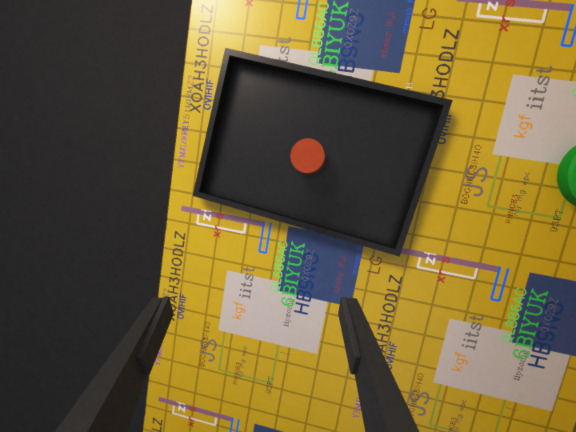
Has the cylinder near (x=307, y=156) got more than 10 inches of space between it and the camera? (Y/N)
Y
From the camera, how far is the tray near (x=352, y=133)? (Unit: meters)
0.391 meters
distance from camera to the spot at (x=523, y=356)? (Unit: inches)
15.5 inches
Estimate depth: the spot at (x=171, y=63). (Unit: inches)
40.7 inches
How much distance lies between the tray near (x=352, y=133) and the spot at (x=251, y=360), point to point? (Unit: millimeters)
374 millimeters
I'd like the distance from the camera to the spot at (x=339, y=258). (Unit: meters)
0.415 meters
